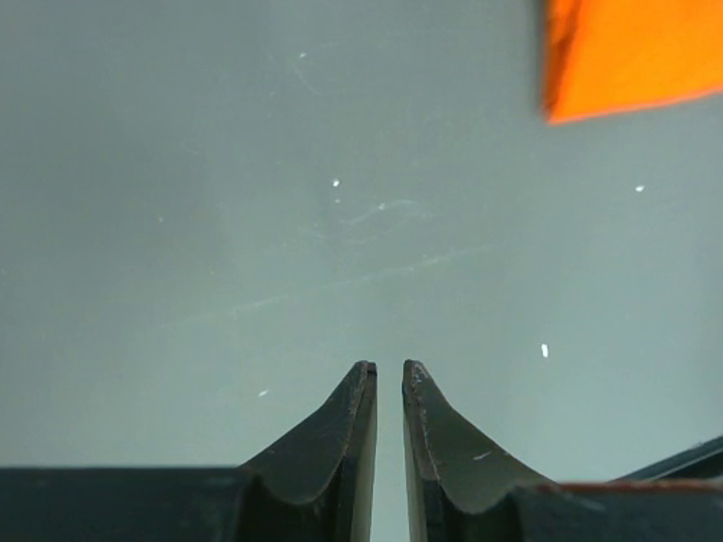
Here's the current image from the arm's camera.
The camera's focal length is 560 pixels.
How much does the wrist need to advance for the fingertips to be even with the orange cloth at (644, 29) (cm)? -> Looks like 15 cm.
gripper has to go right for the orange cloth? Reply YES or NO. -> YES
